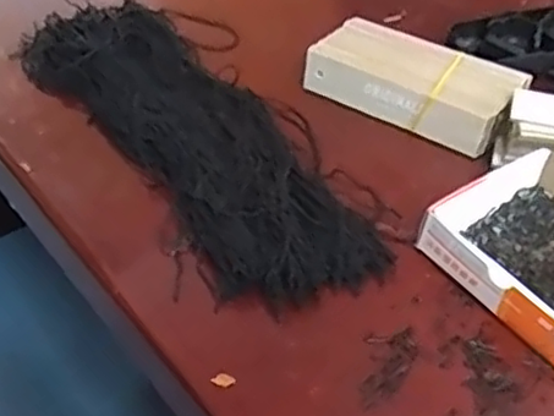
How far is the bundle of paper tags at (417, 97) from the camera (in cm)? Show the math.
Edges: (306, 51), (500, 116)
Actual span ~ 13.7 cm
Span in the image = sqrt((500 - 306)**2 + (116 - 51)**2) = 205 px
Focal length ~ 780 px
Depth = focal length * actual span / span in the image = 780 * 13.7 / 205 = 52.1 cm
